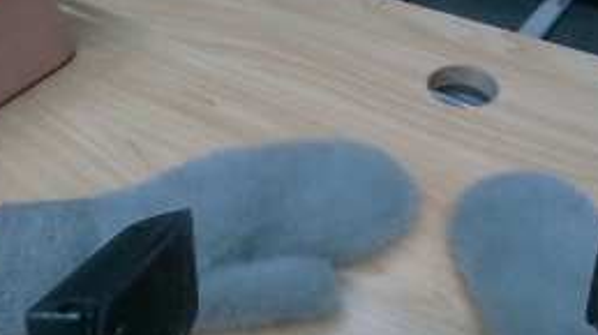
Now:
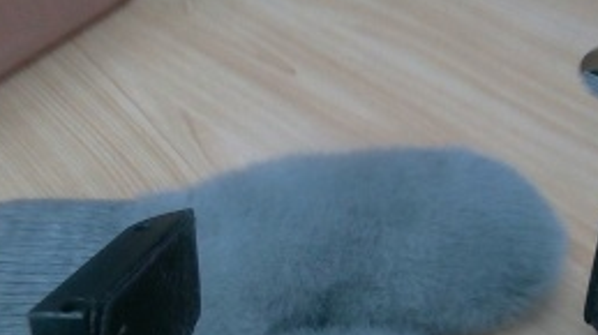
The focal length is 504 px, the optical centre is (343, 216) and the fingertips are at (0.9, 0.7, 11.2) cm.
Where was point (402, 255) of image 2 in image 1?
[302, 207]
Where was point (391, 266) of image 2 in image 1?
[294, 215]
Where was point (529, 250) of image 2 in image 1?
[390, 197]
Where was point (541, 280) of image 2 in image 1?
[399, 215]
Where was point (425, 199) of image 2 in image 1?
[315, 171]
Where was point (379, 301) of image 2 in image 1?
[288, 239]
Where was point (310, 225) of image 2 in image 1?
[233, 192]
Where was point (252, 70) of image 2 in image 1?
[181, 105]
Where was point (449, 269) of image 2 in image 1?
[335, 213]
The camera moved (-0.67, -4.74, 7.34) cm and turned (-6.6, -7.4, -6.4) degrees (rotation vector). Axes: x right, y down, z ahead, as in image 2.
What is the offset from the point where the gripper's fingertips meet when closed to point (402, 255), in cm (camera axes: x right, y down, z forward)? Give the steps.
Same point in image 1: (302, 207)
Lens distortion: small
Corrected for the turn = (302, 207) rotated by (6.6, 7.4, 6.4) degrees = (372, 148)
Disparity in y = 148 - 255 = -107 px
Pixels from centre = 148 - 216 = -68 px
Depth = (focal length × move down - pixels from centre × move ahead) / disparity = (504 × (-4.74) - (-68) × 7.34) / (-107) = (-2388.96 - (-499.12)) / (-107) = -1889.84 / (-107) = 17.7 cm
Right of the camera = (x - centre x) × depth / focal length = (402 - 343) × 17.7 / 504 = 2.1 cm
Down from the camera = (y - centre y) × depth / focal length = (255 - 216) × 17.7 / 504 = 1.4 cm
From the fingertips = (right, down, depth) - fingertips = (2.1, 1.4, 17.7) - (0.9, 0.7, 11.2) = (1.2, 0.7, 6.5) cm
If I closed now, would that point be between the fingertips? no
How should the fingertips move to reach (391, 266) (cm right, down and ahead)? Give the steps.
Same point in image 1: (294, 215)
Lens distortion: small
Corrected for the turn = (294, 215) rotated by (6.6, 7.4, 6.4) degrees = (363, 155)
Disparity in y = 155 - 266 = -111 px
Pixels from centre = 155 - 216 = -61 px
Depth = (focal length × move down - pixels from centre × move ahead) / disparity = (504 × (-4.74) - (-61) × 7.34) / (-111) = (-2388.96 - (-447.74)) / (-111) = -1941.22 / (-111) = 17.5 cm
Right of the camera = (x - centre x) × depth / focal length = (391 - 343) × 17.5 / 504 = 1.7 cm
Down from the camera = (y - centre y) × depth / focal length = (266 - 216) × 17.5 / 504 = 1.7 cm
From the fingertips = (right, down, depth) - fingertips = (1.7, 1.7, 17.5) - (0.9, 0.7, 11.2) = (0.8, 1.0, 6.3) cm
If I closed now, would that point be between the fingertips? no
